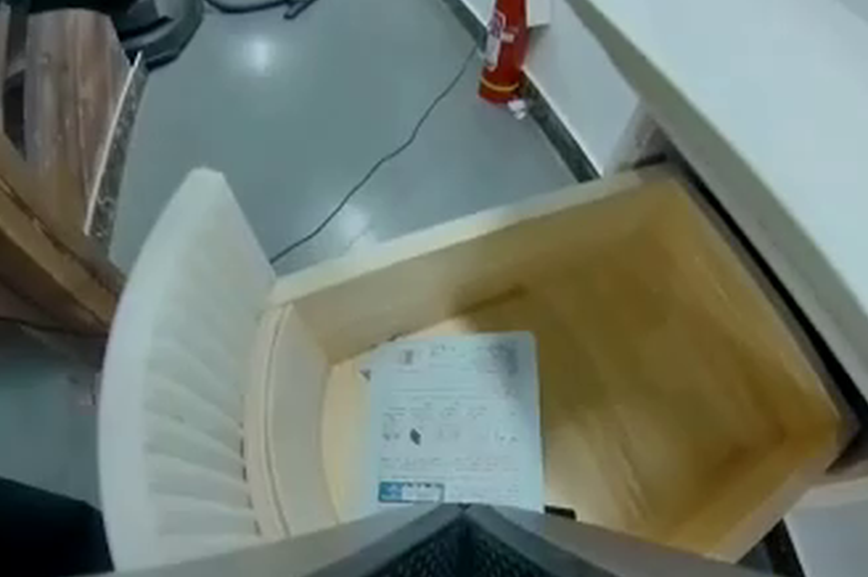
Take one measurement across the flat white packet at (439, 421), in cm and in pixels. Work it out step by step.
Real size ≈ 12.2 cm
Endpoints: (370, 423), (539, 420)
Size in the image = sqrt((539 - 370)^2 + (423 - 420)^2) = 169 px
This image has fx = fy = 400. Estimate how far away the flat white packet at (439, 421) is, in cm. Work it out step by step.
Distance = focal length * real size / size in the image = 400 * 12.2 / 169 = 28.9 cm
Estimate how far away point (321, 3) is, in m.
1.621
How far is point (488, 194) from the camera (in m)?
1.156
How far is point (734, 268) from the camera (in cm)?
24.2
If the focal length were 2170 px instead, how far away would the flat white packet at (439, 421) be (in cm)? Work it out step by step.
Distance = focal length * real size / size in the image = 2170 * 12.2 / 169 = 156.7 cm
